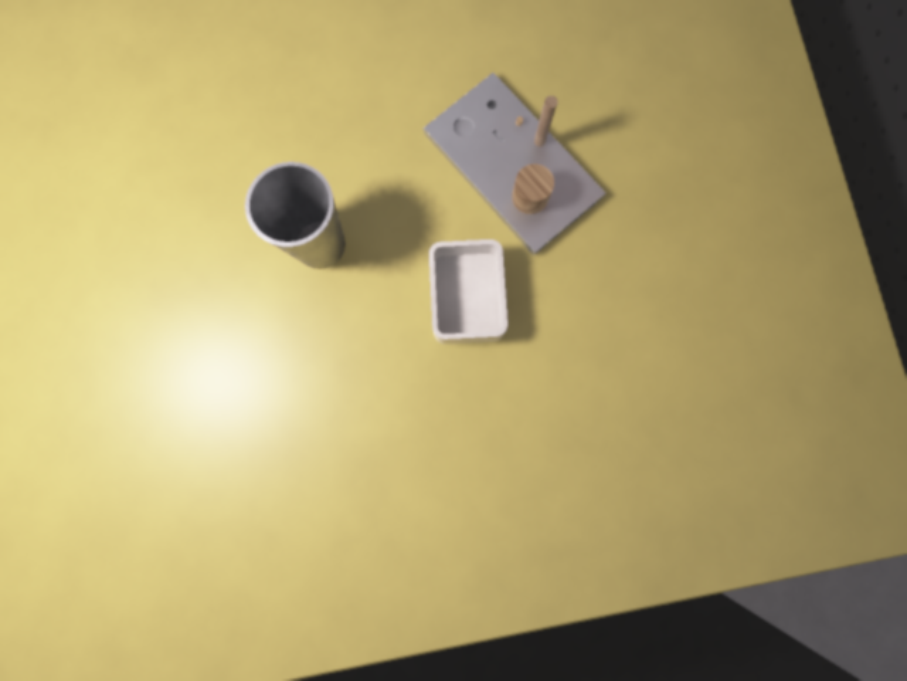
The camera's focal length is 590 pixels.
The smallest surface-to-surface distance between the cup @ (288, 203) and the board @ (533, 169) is 0.122 meters.
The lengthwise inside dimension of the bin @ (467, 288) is 0.079 meters.
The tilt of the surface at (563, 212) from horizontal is 0 deg.
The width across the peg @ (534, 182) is 0.035 meters.
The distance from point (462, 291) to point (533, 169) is 0.126 meters.
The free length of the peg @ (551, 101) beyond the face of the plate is 0.069 meters.
